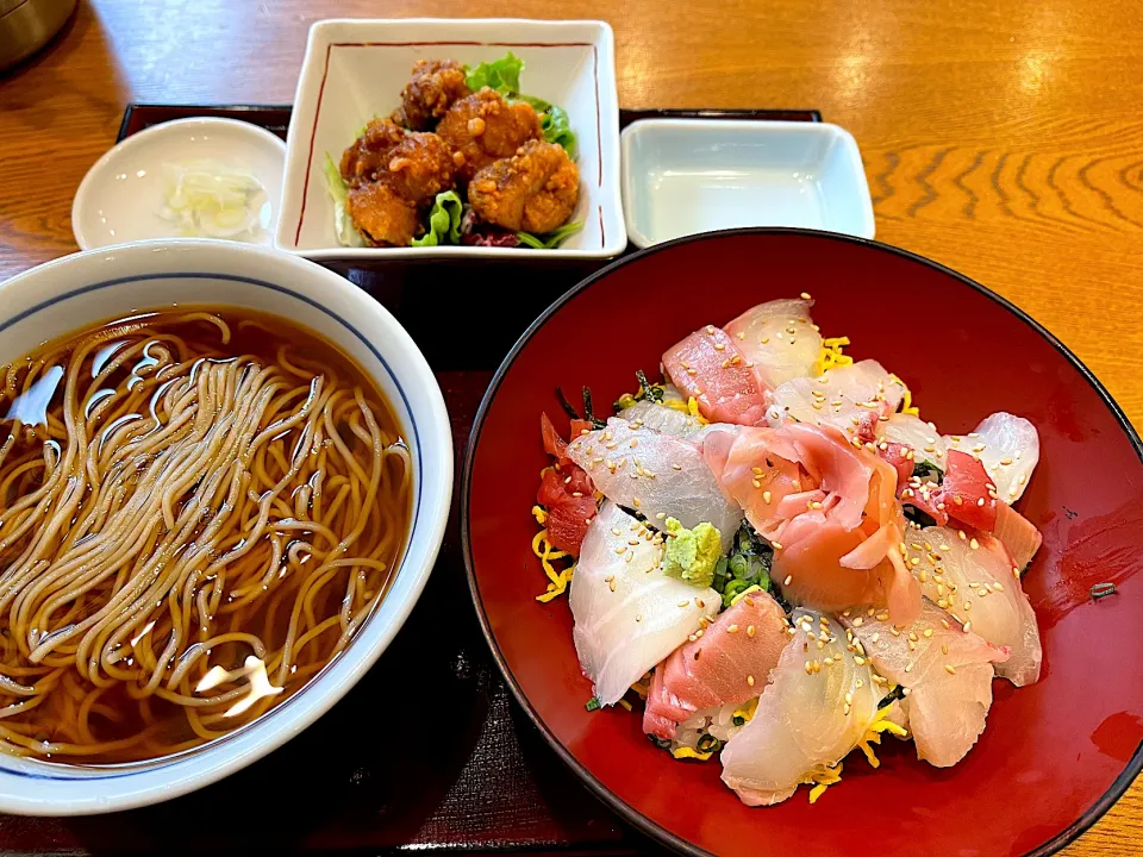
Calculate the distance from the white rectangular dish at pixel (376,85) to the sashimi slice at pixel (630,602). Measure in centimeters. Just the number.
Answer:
29.3
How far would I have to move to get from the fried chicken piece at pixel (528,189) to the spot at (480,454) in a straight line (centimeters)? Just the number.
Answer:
14.2
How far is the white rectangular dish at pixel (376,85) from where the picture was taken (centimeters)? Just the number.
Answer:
47.8
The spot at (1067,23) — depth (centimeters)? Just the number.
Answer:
54.2
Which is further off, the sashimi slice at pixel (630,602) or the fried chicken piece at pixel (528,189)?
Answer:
fried chicken piece
